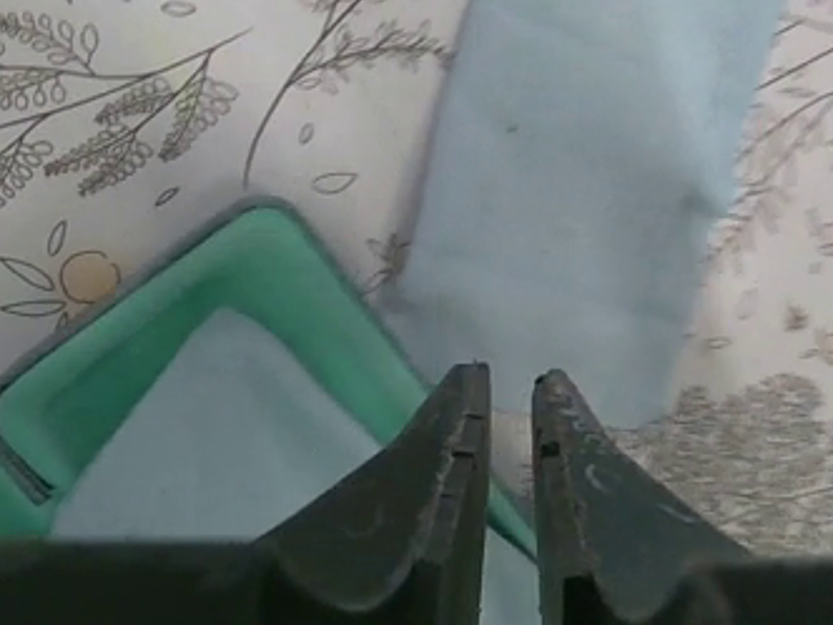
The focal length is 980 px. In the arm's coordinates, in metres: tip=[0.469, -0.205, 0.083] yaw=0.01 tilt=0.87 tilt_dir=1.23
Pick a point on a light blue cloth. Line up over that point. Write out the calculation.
Light blue cloth: pixel (626, 8)
Spot straight below the gripper: (394, 331)
Gap right in the picture ≈ 0.053 m
Gap up in the picture ≈ 0.071 m
Picture right, in the arm's axes = (cos(yaw), sin(yaw)) = (cos(0.01), sin(0.01)) = (1.000, 0.010)
Picture up, in the arm's axes = (-sin(yaw), cos(yaw)) = (-0.010, 1.000)
Move = gap right × picture right + gap up × picture up = 0.053 × (1.000, 0.010) + 0.071 × (-0.010, 1.000) = (0.052, 0.072) m
New position = tip + move = (0.469, -0.205) + (0.052, 0.072) = (0.521, -0.133) m
Length of the move = √(0.052² + 0.072²) = 0.089 m
Lined up before the move (within 0.02 m)? 0.089 ≥ 0.02, so no
